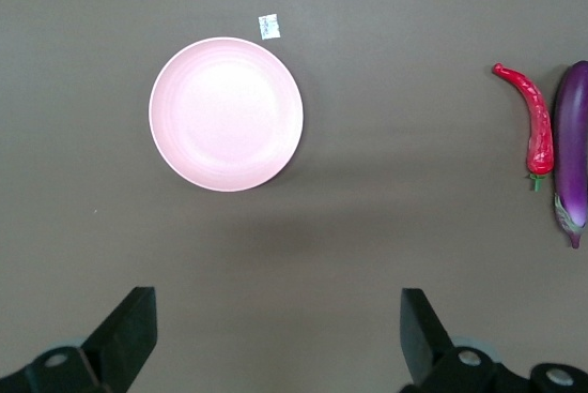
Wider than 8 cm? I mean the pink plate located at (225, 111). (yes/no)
yes
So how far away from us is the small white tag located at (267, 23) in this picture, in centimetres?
53.8 cm
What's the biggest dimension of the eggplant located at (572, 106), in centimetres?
22.8 cm
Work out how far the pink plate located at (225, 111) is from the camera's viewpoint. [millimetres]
545 mm
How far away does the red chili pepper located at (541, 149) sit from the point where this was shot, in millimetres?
532 mm
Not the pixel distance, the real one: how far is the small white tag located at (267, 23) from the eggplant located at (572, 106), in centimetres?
40.0 cm
